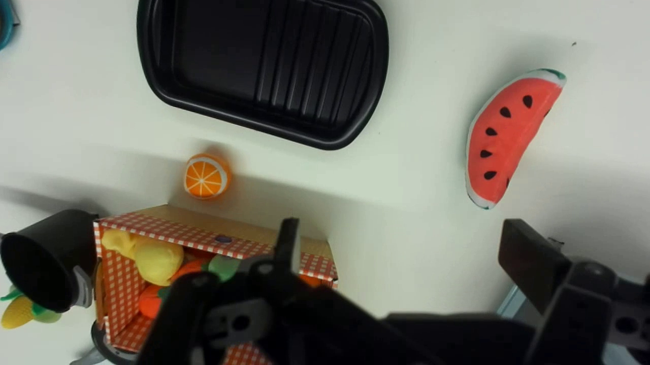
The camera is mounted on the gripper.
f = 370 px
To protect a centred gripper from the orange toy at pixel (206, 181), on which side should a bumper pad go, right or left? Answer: left
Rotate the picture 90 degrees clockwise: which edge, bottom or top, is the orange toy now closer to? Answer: top
